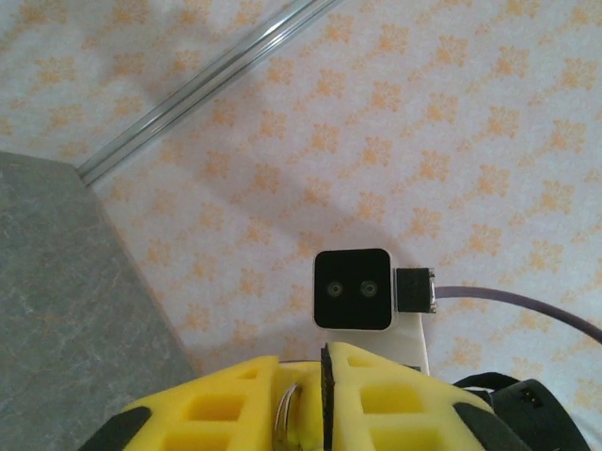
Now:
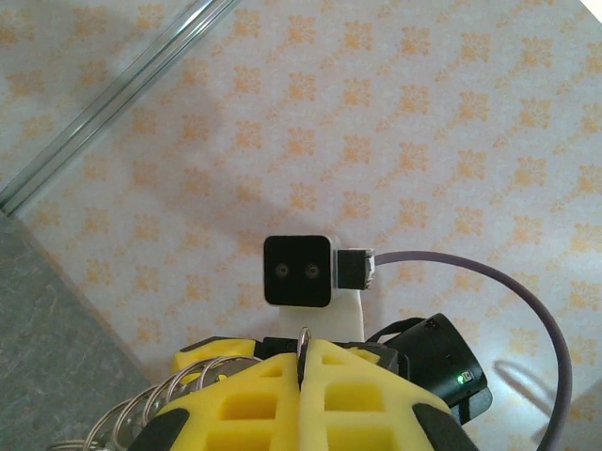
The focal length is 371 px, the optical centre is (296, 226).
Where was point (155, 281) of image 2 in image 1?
[211, 270]
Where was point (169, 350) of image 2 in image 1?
[214, 340]
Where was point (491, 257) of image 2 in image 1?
[565, 298]
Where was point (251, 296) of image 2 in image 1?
[304, 299]
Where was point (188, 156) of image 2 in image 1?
[262, 151]
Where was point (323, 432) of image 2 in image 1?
on the gripper
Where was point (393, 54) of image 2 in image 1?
[486, 73]
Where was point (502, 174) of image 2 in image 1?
[591, 211]
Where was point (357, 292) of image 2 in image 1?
moved
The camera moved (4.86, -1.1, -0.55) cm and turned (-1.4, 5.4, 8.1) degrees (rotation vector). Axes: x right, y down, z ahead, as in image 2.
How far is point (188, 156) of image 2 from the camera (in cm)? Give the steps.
In image 1: (262, 151)
Lens distortion: small
Corrected for the turn = (262, 151) rotated by (1.4, -5.4, -8.1) degrees = (215, 149)
Shift in x = 215 - 188 = 27 px
Pixels from centre = 215 - 296 = -81 px
Depth = (focal length * move right - pixels from centre * move ahead) / shift = (371 * 4.86 - (-81) * (-0.55)) / 27 = (1803.06 - 44.55) / 27 = 1758.51 / 27 = 65.1 cm
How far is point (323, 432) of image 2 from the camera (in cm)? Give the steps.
In image 1: it moves with the camera, so can't triangulate
Estimated depth ≈ 5.6 cm
